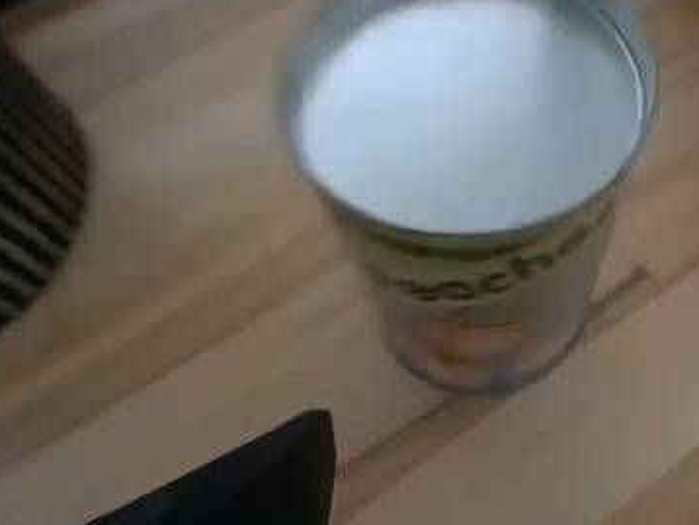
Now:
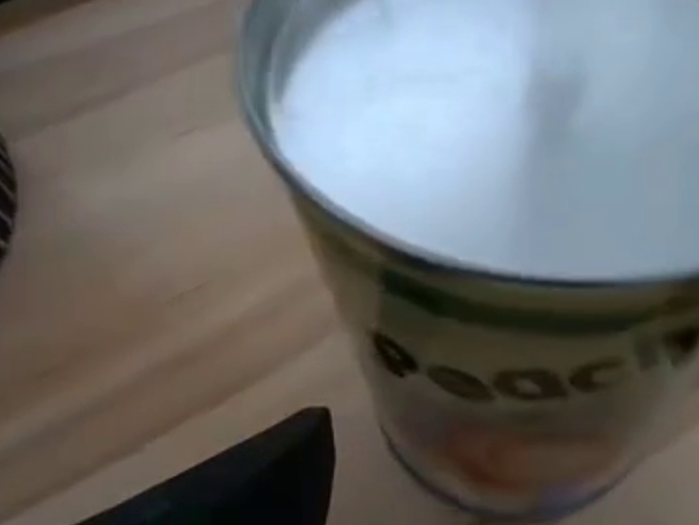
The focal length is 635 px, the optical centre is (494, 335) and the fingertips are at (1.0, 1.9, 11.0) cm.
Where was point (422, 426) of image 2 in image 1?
[402, 324]
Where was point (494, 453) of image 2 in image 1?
[451, 340]
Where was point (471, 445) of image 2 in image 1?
[435, 335]
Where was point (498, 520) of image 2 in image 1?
[465, 394]
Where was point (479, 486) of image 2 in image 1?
[448, 368]
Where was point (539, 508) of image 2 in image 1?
[492, 382]
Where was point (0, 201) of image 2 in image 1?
[79, 168]
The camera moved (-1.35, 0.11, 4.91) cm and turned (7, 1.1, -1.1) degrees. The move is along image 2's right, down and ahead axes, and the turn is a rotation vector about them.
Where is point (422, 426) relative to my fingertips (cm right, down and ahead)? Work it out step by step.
Match in image 1: (402, 324)
Lens distortion: small
With the camera's turn undone = (402, 324) rotated by (-7, -1.1, 1.1) degrees = (388, 400)
Shift in x = 388 − 422 = -34 px
Pixels from centre = 388 − 494 = -106 px
Depth = (focal length × move right − pixels from centre × move ahead) / shift = (635 × (-1.35) − (-106) × 4.91) / (-34) = (-857.25 − (-520.46)) / (-34) = -336.79 / (-34) = 9.9 cm
Right of the camera = (x − centre x) × depth / focal length = (422 − 494) × 9.9 / 635 = -1.1 cm
Down from the camera = (y − centre y) × depth / focal length = (426 − 335) × 9.9 / 635 = 1.4 cm
Offset = (right, down, depth) − fingertips = (-1.1, 1.4, 9.9) − (1.0, 1.9, 11.0) = (-2.1, -0.5, -1.1) cm
If I closed now, would that point be between the fingertips? maybe
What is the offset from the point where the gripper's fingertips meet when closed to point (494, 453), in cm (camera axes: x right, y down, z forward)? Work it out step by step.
Match in image 1: (451, 340)
Lens distortion: small
With the camera's turn undone = (451, 340) rotated by (-7, -1.1, 1.1) degrees = (437, 417)
Shift in x = 437 − 494 = -57 px
Pixels from centre = 437 − 494 = -57 px
Depth = (focal length × move right − pixels from centre × move ahead) / shift = (635 × (-1.35) − (-57) × 4.91) / (-57) = (-857.25 − (-279.87)) / (-57) = -577.38 / (-57) = 10.1 cm
Right of the camera = (x − centre x) × depth / focal length = (494 − 494) × 10.1 / 635 = 0.0 cm
Down from the camera = (y − centre y) × depth / focal length = (453 − 335) × 10.1 / 635 = 1.9 cm
Offset = (right, down, depth) − fingertips = (0.0, 1.9, 10.1) − (1.0, 1.9, 11.0) = (-1.0, 0.0, -0.9) cm
If I closed now, would that point be between the fingertips? yes
